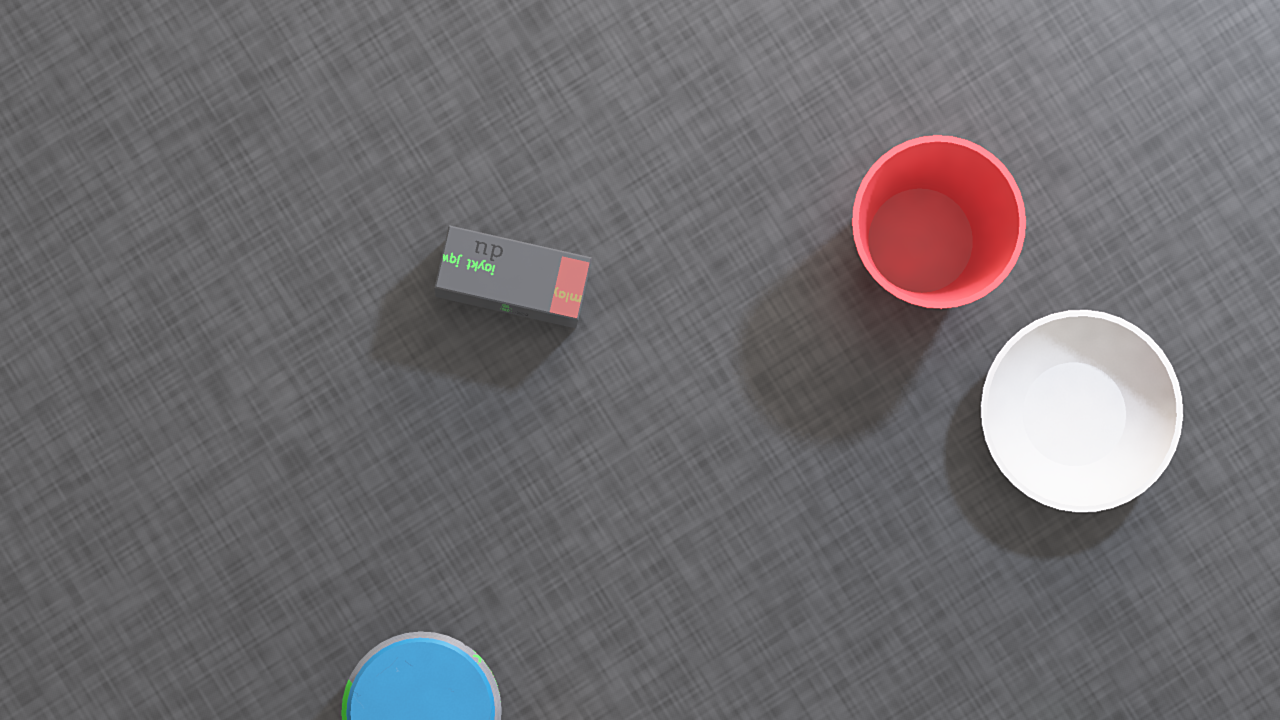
The estimated depth of the bowl seen at (1082, 411) from the camera is 1.98 meters.
The segment joining the cup seen at (939, 221) and the box seen at (512, 276) has a length of 0.22 meters.
The cup seen at (939, 221) sits 1.99 meters from the camera.
The photo places the box seen at (512, 276) at a depth of 1.93 meters.
Going straight from pixel (414, 667) to the bowl seen at (1082, 411) covers 0.38 meters.
The camera sees pixel (918, 686) at a depth of 1.97 meters.
The actual distance between pixel (869, 102) and pixel (377, 681) is close to 0.40 meters.
The actual distance between pixel (381, 657) and pixel (410, 490) is close to 0.14 meters.
